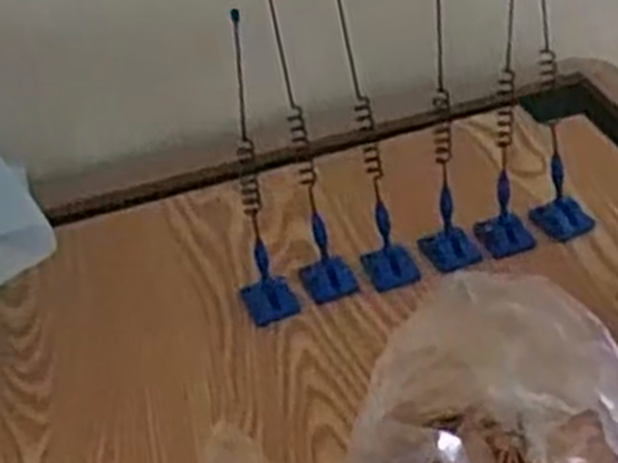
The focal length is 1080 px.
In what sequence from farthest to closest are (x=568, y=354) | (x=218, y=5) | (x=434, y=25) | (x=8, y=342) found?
(x=218, y=5) > (x=8, y=342) > (x=434, y=25) > (x=568, y=354)

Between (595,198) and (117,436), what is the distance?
40.5 centimetres

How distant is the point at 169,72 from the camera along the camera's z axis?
3.044ft

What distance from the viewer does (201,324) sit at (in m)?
0.796

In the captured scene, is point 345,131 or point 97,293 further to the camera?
point 97,293

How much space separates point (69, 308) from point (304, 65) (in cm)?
26.8

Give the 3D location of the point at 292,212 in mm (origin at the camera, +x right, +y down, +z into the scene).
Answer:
(-13, -15, 875)

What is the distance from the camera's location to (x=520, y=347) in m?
0.652

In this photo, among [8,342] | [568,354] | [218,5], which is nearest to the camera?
[568,354]

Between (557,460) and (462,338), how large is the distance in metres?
0.099

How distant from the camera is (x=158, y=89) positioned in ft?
3.053

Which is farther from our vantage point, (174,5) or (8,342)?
(174,5)

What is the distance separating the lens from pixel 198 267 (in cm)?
85.6

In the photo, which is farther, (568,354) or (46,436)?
(46,436)

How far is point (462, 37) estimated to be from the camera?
28.10 inches

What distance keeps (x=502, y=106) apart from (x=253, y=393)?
0.264 metres

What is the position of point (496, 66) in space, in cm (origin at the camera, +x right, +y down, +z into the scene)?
(12.8, -11.3, 74.0)

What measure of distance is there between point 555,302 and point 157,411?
272mm

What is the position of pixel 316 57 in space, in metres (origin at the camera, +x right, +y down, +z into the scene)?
(0.005, -0.116, 0.729)

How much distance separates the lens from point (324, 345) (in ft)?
2.475

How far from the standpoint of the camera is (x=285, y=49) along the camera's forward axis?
72.8 cm

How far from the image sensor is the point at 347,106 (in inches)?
29.25

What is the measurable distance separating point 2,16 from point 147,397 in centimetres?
35.1
